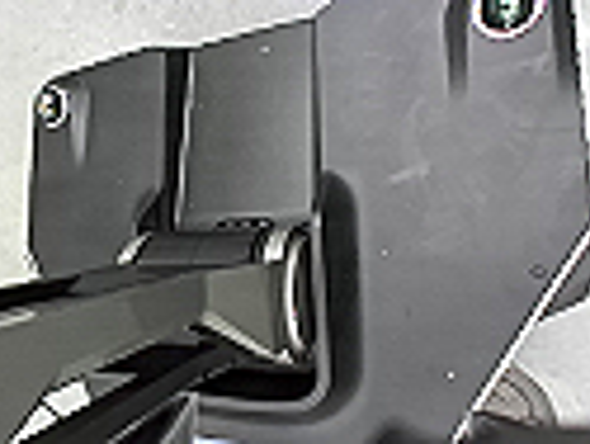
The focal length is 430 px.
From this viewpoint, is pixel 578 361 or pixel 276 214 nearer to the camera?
pixel 276 214

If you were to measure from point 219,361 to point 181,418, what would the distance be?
6.70 inches

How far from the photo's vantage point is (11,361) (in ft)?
0.487

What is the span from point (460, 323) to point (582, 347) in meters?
0.368

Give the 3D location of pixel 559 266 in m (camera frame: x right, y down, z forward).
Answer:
(0.209, 0.036, 0.350)

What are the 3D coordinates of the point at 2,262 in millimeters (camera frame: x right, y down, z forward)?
(-701, 96, 984)

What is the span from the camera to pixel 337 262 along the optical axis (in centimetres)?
39.9

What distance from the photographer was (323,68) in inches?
17.28

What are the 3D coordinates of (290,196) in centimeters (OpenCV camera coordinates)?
(-0.6, -2.8, 46.1)

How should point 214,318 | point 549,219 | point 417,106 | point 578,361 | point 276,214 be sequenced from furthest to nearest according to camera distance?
point 578,361 → point 276,214 → point 417,106 → point 549,219 → point 214,318

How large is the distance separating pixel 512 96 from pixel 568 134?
54 millimetres

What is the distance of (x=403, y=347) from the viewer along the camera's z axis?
0.376m

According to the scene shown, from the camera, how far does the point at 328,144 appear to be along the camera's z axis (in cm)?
42.2

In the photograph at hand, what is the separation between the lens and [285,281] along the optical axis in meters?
0.337

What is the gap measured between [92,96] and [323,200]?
0.357 metres

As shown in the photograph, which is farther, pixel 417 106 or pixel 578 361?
pixel 578 361

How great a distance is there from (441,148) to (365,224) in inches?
3.73

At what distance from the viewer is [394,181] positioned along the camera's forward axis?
0.397 m

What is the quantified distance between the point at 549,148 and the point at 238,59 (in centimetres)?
35.9

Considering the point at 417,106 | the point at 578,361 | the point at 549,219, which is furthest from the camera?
the point at 578,361

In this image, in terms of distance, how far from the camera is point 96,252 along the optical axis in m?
0.520

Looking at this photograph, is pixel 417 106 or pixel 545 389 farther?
pixel 545 389

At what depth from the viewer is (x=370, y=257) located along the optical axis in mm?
392
